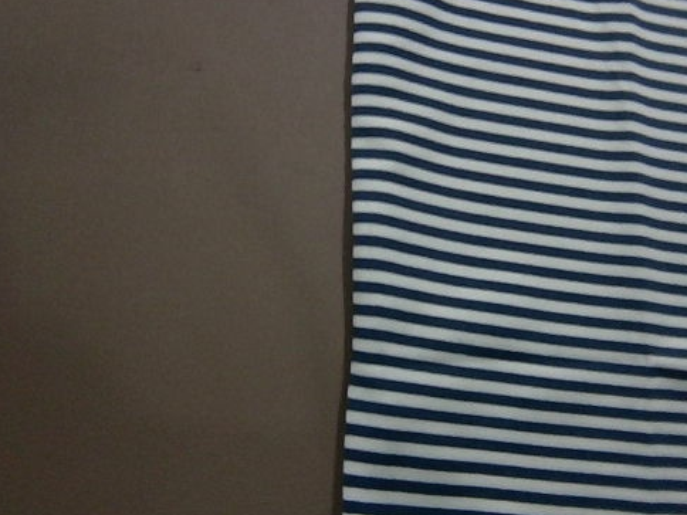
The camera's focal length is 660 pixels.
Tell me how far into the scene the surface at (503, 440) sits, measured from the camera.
Roughly 0.182 metres.

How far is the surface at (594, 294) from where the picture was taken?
0.190 metres or so.

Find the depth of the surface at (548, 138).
The surface at (548, 138) sits about 0.197 metres away.

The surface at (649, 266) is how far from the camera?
0.193 metres, roughly.

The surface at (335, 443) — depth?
Maybe 0.181 metres.

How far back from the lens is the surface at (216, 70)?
0.190 metres from the camera.

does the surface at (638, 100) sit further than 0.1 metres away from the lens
yes

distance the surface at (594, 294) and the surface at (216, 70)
Just about 0.127 metres.

